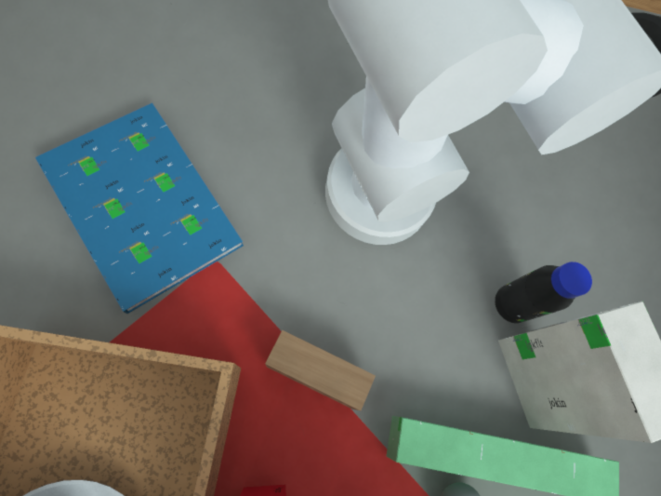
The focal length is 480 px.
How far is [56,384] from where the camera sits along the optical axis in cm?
45.4

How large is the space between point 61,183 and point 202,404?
0.266 meters

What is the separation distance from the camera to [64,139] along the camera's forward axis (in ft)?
1.736

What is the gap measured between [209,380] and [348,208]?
217mm

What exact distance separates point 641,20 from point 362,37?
31.0cm

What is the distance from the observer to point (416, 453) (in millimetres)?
427

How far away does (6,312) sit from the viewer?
47.2 cm

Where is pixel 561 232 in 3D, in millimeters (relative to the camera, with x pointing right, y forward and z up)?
(271, 554, 19)

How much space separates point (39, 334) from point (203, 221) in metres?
0.176

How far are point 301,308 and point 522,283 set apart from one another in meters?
0.221

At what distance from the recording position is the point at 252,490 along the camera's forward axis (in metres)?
0.426

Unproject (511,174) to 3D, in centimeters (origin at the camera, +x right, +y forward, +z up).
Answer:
(21.9, 57.1, 8.9)

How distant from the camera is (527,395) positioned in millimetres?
474

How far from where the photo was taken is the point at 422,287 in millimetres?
519

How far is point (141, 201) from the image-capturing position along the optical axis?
0.502 meters

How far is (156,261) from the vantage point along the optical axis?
19.08 inches

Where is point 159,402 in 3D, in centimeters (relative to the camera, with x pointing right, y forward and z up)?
(-16.0, 45.8, -14.4)

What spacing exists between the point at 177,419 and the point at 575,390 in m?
0.353
